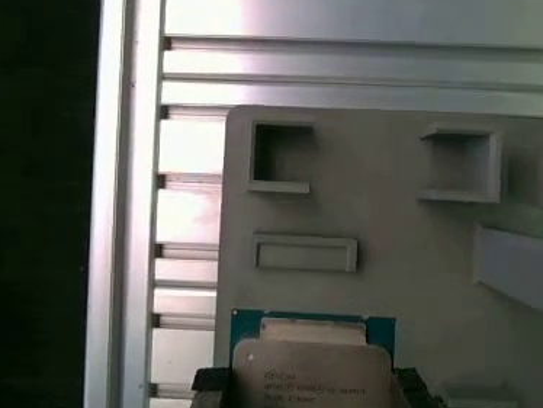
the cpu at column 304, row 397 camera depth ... 0.156 metres
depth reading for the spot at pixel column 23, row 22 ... 1.162 metres
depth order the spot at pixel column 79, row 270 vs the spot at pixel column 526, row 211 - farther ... the spot at pixel column 79, row 270
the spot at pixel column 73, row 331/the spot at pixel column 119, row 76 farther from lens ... the spot at pixel column 73, row 331
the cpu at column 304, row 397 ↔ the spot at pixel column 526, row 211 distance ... 0.217 metres
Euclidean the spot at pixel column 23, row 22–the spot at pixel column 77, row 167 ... 0.323 metres
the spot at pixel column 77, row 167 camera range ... 1.165 metres
